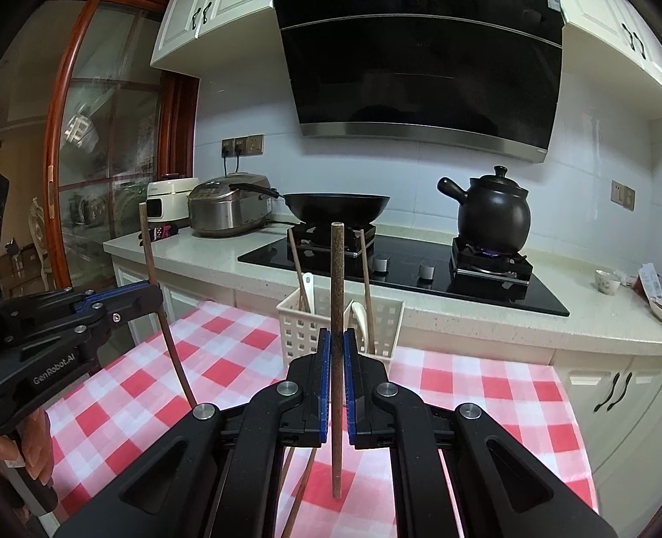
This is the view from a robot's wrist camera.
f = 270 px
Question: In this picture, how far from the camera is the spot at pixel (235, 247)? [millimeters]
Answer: 765

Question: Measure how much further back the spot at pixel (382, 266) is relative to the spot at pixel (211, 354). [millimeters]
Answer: 123

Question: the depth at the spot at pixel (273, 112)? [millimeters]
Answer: 1022

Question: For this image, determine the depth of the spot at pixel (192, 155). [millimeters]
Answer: 1238

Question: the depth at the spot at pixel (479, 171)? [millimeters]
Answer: 820

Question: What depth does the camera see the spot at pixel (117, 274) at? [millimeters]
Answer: 874

